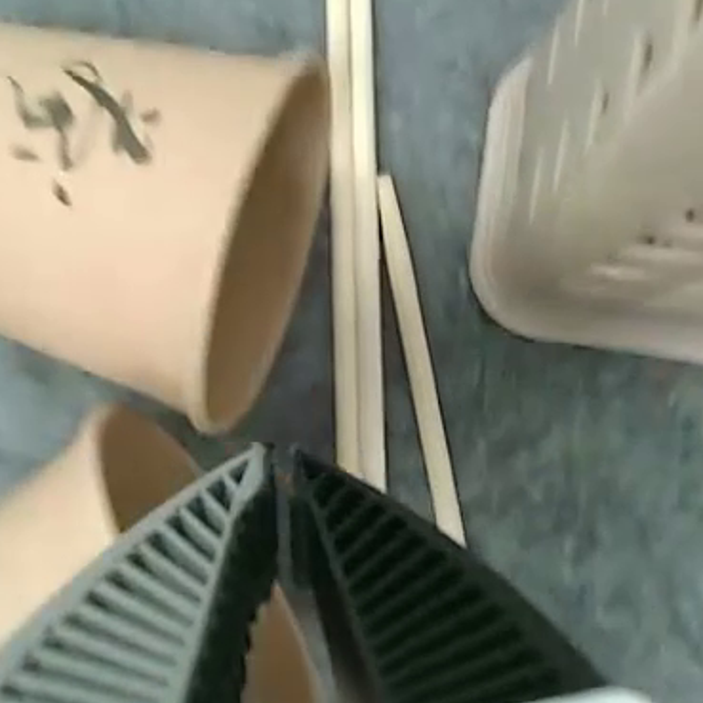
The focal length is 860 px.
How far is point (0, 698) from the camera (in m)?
0.084
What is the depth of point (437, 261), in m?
0.180
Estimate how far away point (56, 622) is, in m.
0.093
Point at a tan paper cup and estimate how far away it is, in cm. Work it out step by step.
Location: (103, 199)
Edges: (26, 342), (63, 30)
Apparent size = √((63 - 26)² + (342 - 30)²) = 314 px
Physical size ≈ 4.9 cm
Depth = focal length · physical size / apparent size = 860 · 4.9 / 314 = 13.4 cm
